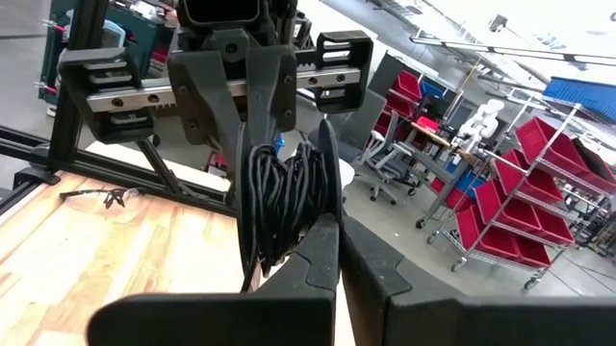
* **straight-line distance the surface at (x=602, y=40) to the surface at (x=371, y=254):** 518.2 centimetres.
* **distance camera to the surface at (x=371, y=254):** 7.6 centimetres.
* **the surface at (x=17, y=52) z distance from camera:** 287.9 centimetres.
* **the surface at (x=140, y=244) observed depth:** 54.0 centimetres.
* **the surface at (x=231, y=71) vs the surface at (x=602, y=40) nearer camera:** The surface at (x=231, y=71).
